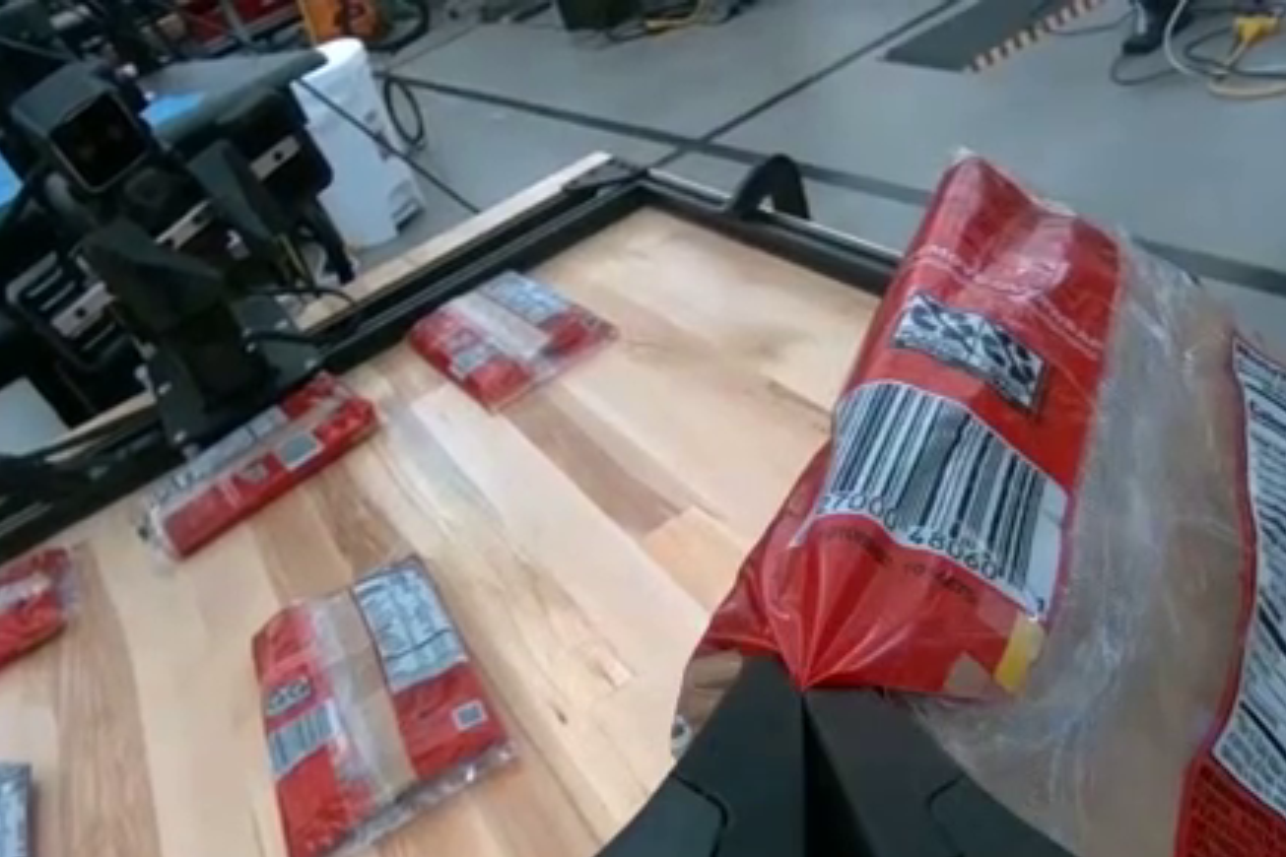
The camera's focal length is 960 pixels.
Measure the width of the red popcorn bag at column 385, row 734 from the image.
[A] 10.3 centimetres
[B] 3.3 centimetres
[C] 5.8 centimetres
[D] 1.9 centimetres
A
Estimate depth: the red popcorn packet at column 320, row 424.
[A] 16.9 centimetres
[B] 8.5 centimetres
[C] 33.7 centimetres
[D] 67.4 centimetres
D
Quick one: depth of the red popcorn bag at column 385, row 734?
[A] 42.5 centimetres
[B] 22.8 centimetres
[C] 146.9 centimetres
[D] 79.0 centimetres
A
